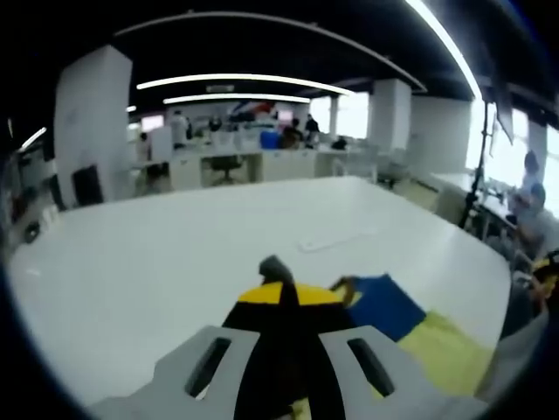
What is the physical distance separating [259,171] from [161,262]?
2160 mm

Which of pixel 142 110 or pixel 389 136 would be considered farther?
pixel 142 110

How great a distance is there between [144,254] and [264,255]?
1.143 ft

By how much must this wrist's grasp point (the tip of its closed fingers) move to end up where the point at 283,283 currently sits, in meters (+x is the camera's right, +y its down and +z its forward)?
(0.000, 0.000, -0.013)

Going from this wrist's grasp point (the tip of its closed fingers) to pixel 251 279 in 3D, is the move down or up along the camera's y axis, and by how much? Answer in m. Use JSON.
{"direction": "down", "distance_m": 0.112}

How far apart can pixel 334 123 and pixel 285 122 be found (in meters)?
1.954

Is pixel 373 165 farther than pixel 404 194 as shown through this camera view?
No

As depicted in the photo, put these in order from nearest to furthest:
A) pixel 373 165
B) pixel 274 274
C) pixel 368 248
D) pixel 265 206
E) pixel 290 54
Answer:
pixel 274 274 → pixel 368 248 → pixel 265 206 → pixel 373 165 → pixel 290 54

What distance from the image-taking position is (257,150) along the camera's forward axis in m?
2.313

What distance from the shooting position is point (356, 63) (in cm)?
318.0

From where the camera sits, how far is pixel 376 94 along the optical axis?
366.4cm

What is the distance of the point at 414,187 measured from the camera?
12.604ft

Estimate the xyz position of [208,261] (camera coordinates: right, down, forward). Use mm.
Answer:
(-195, 140, 418)

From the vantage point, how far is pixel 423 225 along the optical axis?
2.026ft

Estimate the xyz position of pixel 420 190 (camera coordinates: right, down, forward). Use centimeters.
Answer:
(325.7, -35.1, 366.8)

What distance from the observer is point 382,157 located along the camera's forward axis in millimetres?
3126

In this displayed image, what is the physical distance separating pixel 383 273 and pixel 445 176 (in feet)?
8.052

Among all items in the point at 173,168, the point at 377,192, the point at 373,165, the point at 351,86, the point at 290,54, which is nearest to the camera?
the point at 377,192

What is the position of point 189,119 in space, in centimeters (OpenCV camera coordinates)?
(-330.4, -290.1, 523.0)

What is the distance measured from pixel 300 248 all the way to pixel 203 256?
10.24 inches

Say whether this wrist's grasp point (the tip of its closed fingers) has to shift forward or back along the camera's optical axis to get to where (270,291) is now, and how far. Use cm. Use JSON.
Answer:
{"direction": "back", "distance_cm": 2.4}

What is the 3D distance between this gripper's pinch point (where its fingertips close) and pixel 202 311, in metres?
0.268

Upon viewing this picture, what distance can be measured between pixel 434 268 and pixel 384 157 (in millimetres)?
3297

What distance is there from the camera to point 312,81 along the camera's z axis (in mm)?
4552

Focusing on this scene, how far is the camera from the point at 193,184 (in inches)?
80.64

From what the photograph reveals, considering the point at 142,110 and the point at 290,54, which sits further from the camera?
the point at 142,110

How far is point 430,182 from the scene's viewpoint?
3.768 meters
